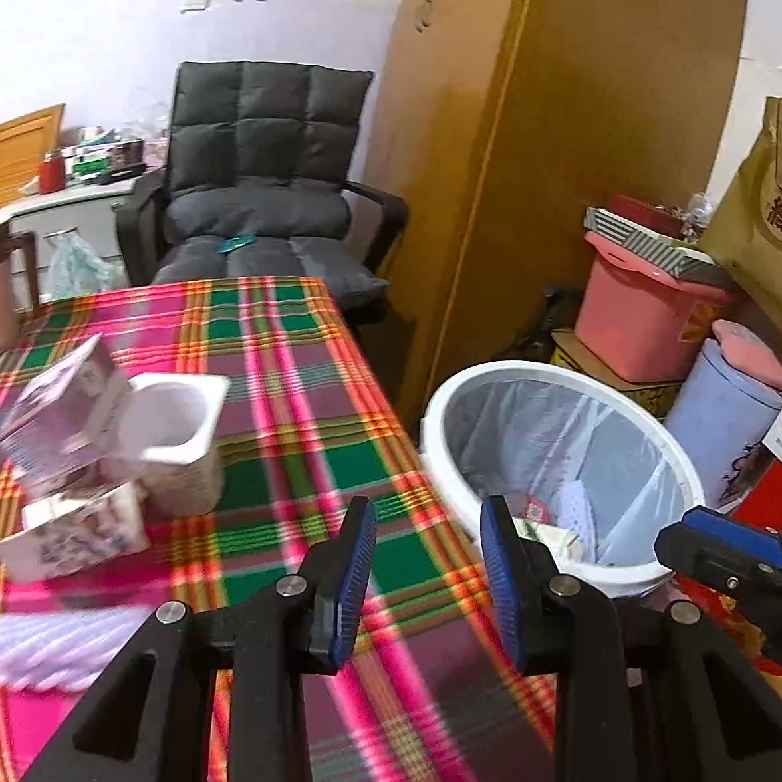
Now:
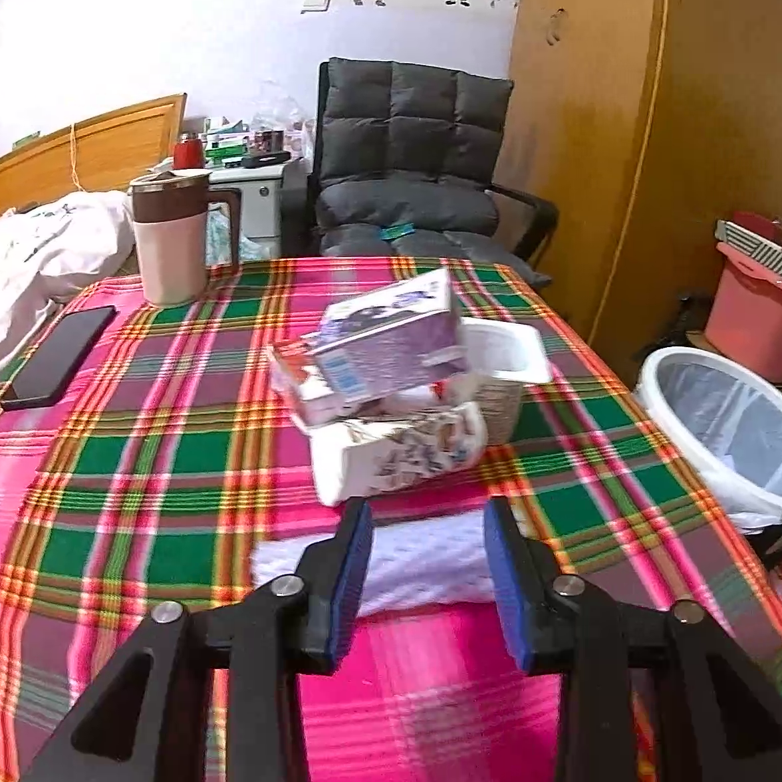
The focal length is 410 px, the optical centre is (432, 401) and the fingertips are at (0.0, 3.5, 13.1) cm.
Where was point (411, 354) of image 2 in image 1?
[56, 440]
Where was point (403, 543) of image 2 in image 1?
[55, 633]
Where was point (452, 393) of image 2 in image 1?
[112, 473]
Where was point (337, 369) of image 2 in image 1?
[16, 454]
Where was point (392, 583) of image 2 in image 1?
[50, 669]
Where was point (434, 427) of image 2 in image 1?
[77, 519]
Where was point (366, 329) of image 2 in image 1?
[22, 416]
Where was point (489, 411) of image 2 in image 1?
[168, 486]
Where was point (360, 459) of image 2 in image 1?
[20, 550]
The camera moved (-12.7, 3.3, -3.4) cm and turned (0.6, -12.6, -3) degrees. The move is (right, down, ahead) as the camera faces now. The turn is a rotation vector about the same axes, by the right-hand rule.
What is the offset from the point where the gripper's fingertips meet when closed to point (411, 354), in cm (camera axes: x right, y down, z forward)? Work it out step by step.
Same point in image 1: (56, 440)
Lens distortion: too large to triangulate
Depth: about 18.8 cm
Right of the camera = (x - centre x) * depth / focal length = (411 - 432) * 18.8 / 410 = -1.0 cm
Down from the camera = (y - centre y) * depth / focal length = (354 - 401) * 18.8 / 410 = -2.2 cm
Offset = (right, down, depth) - fingertips = (-1.0, -2.2, 18.8) - (0.0, 3.5, 13.1) = (-1.0, -5.7, 5.7) cm
Would closing now pinch that exact spot? no
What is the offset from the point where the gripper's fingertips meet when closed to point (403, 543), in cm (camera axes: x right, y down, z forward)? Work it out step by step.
Same point in image 1: (55, 633)
Lens distortion: too large to triangulate
Depth: about 15.3 cm
Right of the camera: about -1.1 cm
Down from the camera: about 5.5 cm
Offset = (right, down, depth) - fingertips = (-1.1, 5.5, 15.3) - (0.0, 3.5, 13.1) = (-1.1, 2.0, 2.2) cm
Would closing now pinch that exact spot? no
